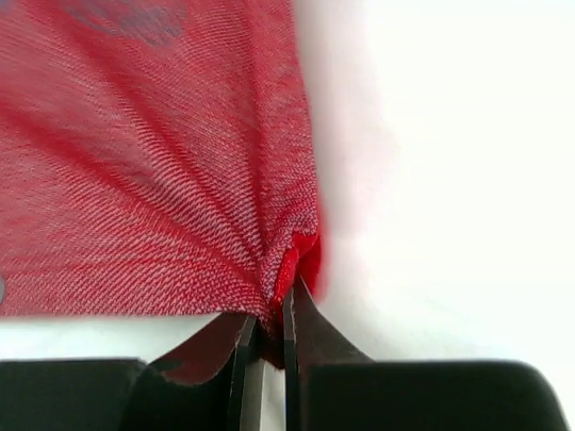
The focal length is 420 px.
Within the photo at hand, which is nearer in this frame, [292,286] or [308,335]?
[308,335]

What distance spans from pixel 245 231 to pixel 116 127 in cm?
8.3

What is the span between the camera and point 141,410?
0.03 meters

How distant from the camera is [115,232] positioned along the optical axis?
17.0cm

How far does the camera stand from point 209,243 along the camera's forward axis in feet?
0.52

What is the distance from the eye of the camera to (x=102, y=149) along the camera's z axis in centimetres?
18.9

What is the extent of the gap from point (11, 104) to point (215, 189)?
12.8 cm

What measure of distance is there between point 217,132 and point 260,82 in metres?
0.03

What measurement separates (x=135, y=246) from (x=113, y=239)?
1.1 centimetres

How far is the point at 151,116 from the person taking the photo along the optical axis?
0.625 feet

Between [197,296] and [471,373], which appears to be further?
[197,296]

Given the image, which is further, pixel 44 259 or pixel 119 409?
pixel 44 259

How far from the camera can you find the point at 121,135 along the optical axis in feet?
0.62

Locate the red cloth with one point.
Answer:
(143,184)

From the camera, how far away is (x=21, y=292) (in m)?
0.18

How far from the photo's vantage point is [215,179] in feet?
0.56

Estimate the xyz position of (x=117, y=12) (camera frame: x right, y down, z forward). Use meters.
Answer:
(-0.088, -0.105, 0.221)

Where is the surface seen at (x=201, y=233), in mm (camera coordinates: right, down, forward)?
(-33, 7, 161)
